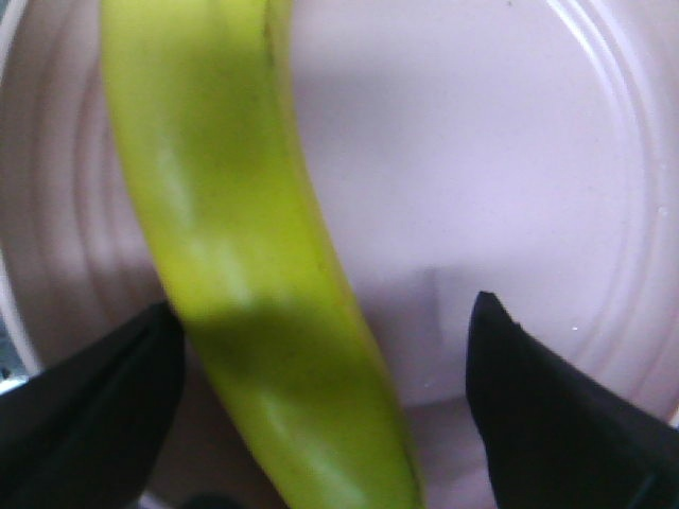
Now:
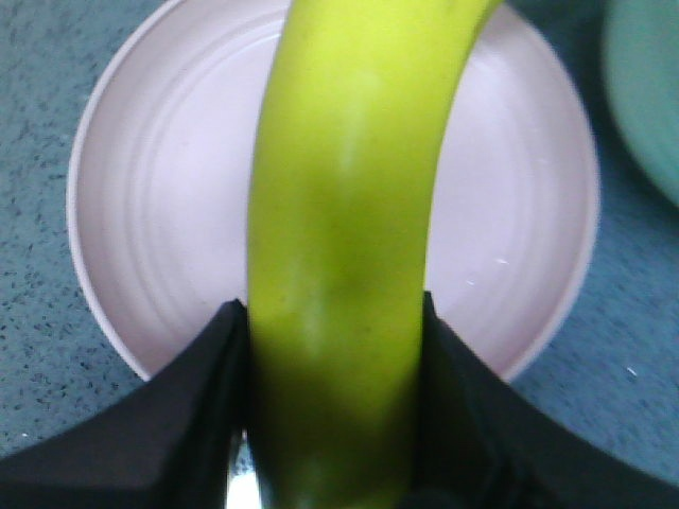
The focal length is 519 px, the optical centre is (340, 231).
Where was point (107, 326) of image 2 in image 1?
[12, 303]
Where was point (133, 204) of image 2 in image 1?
[100, 104]
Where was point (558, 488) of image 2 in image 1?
on the gripper
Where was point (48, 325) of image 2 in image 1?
out of view
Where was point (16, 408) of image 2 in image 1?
out of view
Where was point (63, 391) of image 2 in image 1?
out of view
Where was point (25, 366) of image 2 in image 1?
out of view
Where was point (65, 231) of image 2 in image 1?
out of view
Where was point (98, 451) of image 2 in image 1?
on the gripper
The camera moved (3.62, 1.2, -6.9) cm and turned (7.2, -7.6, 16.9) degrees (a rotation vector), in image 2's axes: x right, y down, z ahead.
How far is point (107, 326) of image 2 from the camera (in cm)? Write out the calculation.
Same point in image 1: (12, 303)
Lens distortion: small
Corrected for the turn = (12, 303) rotated by (-7.2, 7.6, -16.9) degrees = (133, 443)
Disparity in y = 443 − 326 = 117 px
Pixels from centre = 443 − 231 = 212 px
Depth = (focal length × move down − pixels from centre × move ahead) / disparity = (519 × 1.2 − 212 × (-6.9)) / 117 = (622.8 − (-1462.8)) / 117 = 2085.6 / 117 = 17.8 cm
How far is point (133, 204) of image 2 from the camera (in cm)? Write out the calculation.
Same point in image 1: (100, 104)
Lens distortion: small
Corrected for the turn = (100, 104) rotated by (-7.2, 7.6, -16.9) degrees = (166, 235)
Disparity in x = 166 − 133 = 33 px
Pixels from centre = 166 − 340 = -174 px
Depth = (focal length × move right − pixels from centre × move ahead) / disparity = (519 × 3.62 − (-174) × (-6.9)) / 33 = (1878.78 − 1200.6) / 33 = 678.18 / 33 = 20.6 cm
